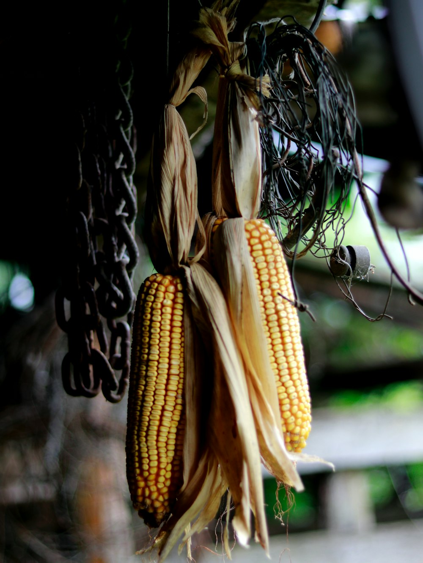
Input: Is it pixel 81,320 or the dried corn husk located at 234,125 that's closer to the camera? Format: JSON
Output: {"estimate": "dried corn husk located at 234,125"}
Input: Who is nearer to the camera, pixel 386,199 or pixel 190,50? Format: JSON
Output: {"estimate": "pixel 386,199"}
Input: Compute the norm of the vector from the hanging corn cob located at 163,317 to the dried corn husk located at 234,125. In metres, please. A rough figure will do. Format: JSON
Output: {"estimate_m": 0.15}
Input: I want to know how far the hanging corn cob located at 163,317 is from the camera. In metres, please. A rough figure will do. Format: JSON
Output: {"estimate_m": 0.46}
